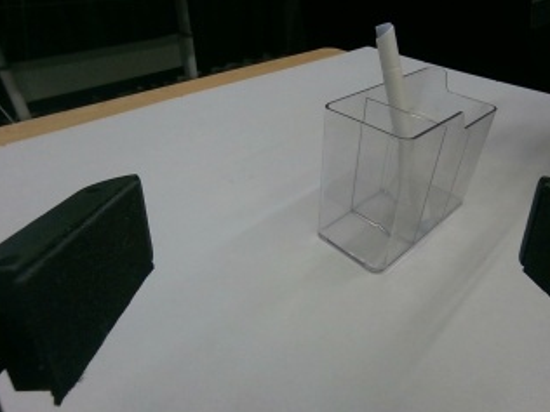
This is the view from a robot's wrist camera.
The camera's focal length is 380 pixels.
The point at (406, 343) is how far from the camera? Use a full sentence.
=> In this image, the depth of the point at (406, 343) is roughly 0.210 m.
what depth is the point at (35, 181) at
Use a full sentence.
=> Judging by eye, the point at (35, 181) is 0.353 m from the camera.
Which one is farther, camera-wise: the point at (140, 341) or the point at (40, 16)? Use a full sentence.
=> Between the point at (140, 341) and the point at (40, 16), the one lying at greater depth is the point at (40, 16).
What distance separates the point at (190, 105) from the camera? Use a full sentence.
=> In camera coordinates, the point at (190, 105) has a depth of 0.484 m.
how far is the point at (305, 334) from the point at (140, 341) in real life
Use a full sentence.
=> The real-world distance between the point at (140, 341) and the point at (305, 334) is approximately 0.094 m.
